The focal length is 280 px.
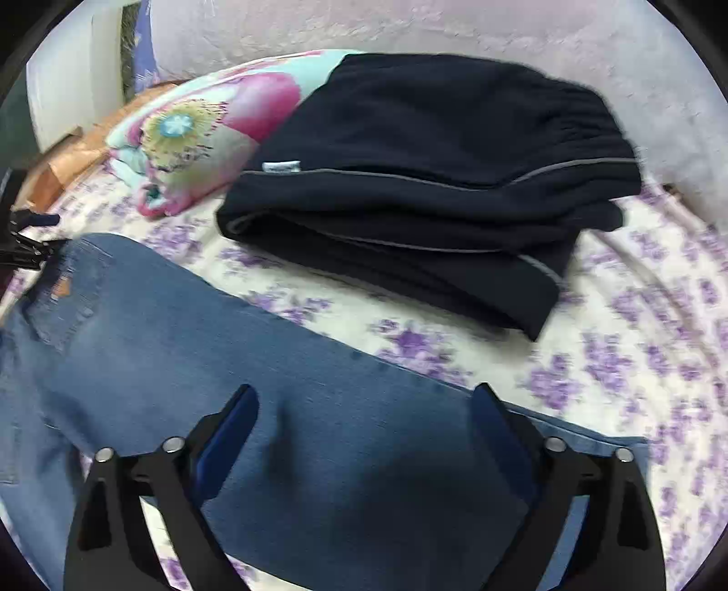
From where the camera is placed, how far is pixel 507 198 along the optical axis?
0.119 m

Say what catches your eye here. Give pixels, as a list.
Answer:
- purple-flowered bedsheet [637,364]

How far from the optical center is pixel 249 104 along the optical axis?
0.719 ft

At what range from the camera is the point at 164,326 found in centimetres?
15.3

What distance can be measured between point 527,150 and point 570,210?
4.0 centimetres

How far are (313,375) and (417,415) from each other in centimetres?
5.6

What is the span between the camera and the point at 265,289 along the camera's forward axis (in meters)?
0.197

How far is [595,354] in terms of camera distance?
0.180 metres

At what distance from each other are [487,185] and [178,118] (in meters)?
0.280

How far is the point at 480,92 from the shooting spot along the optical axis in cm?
12.5

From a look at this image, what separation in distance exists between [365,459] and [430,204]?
4.98 inches

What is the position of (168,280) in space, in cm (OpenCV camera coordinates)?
(-13.5, -2.0, 15.6)

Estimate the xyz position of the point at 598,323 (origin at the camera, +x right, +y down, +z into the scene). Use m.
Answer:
(0.221, 0.013, 0.199)

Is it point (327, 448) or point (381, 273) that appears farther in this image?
point (381, 273)

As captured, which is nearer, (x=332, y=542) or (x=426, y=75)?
(x=332, y=542)

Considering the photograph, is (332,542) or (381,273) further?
(381,273)

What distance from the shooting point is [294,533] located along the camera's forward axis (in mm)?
101

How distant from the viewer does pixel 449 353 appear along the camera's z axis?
17.7 centimetres
